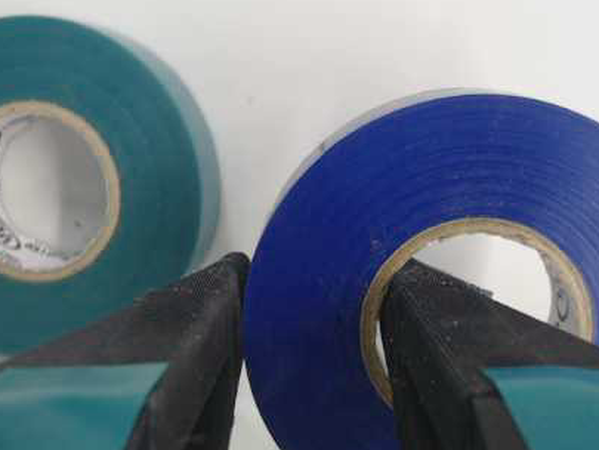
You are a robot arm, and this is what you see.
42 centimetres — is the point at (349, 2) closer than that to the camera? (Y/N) Y.
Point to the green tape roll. (40, 184)
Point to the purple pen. Not in view.
